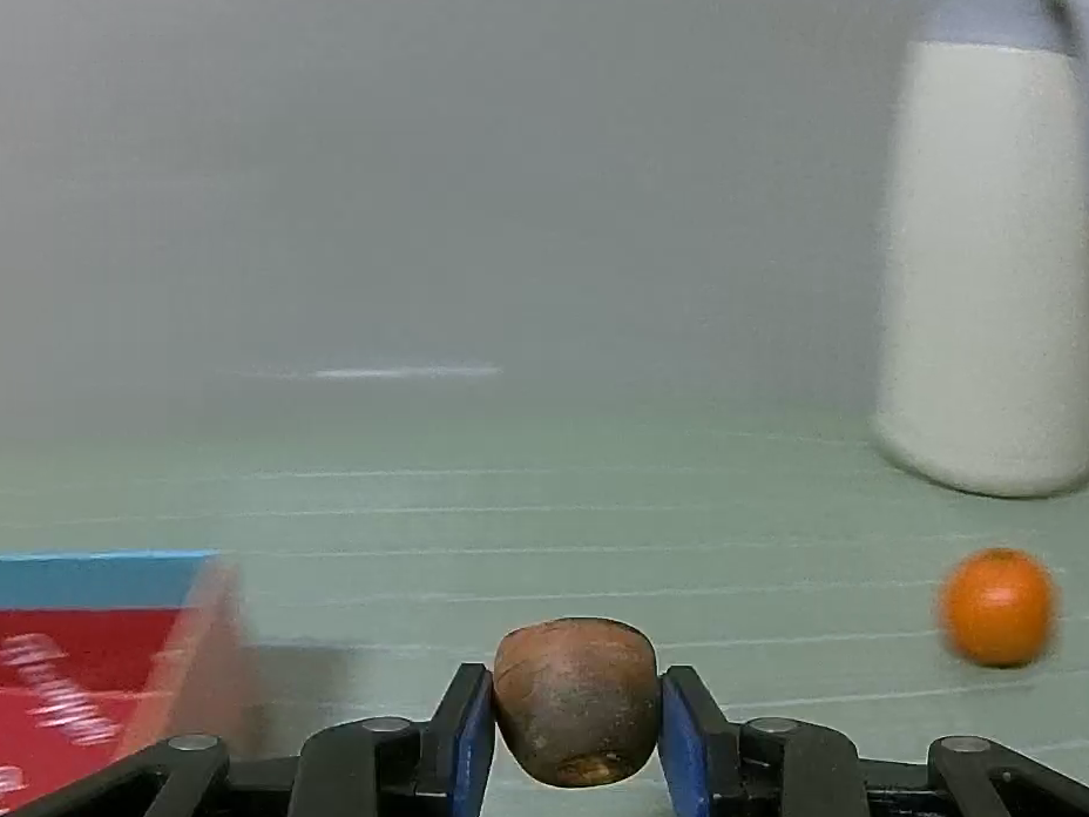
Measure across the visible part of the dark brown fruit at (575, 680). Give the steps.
True size ≈ 2.9 cm
Endpoints: (573, 618), (581, 787)
Apparent size = sqrt((581 - 573)^2 + (787 - 618)^2) = 169 px
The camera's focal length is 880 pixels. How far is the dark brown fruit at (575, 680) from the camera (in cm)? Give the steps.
Distance = focal length * true size / apparent size = 880 * 2.9 / 169 = 15.1 cm
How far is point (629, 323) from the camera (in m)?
0.502
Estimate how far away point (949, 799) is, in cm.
8.4
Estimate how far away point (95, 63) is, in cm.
45.1
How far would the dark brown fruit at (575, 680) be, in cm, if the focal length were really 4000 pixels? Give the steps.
Distance = focal length * true size / apparent size = 4000 * 2.9 / 169 = 68.6 cm
